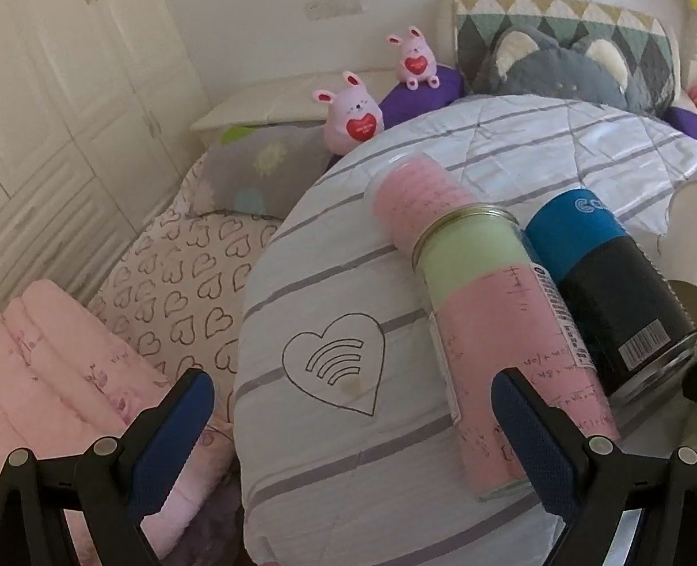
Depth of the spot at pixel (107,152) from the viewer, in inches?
51.7 in
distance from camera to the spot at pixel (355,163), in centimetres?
34.2 cm
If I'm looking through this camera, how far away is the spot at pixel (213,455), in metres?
0.492 m
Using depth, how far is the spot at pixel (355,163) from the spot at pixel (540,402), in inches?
11.9 in
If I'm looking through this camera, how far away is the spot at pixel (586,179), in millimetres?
253 mm
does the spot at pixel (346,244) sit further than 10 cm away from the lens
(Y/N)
Y
